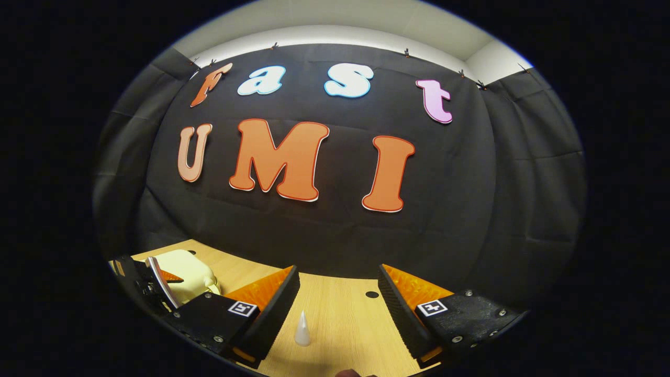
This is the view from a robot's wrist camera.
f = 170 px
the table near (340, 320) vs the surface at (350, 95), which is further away the surface at (350, 95)
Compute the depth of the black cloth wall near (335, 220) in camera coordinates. 558 mm
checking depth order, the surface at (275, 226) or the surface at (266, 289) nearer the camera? the surface at (266, 289)
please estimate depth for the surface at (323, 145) 528 mm
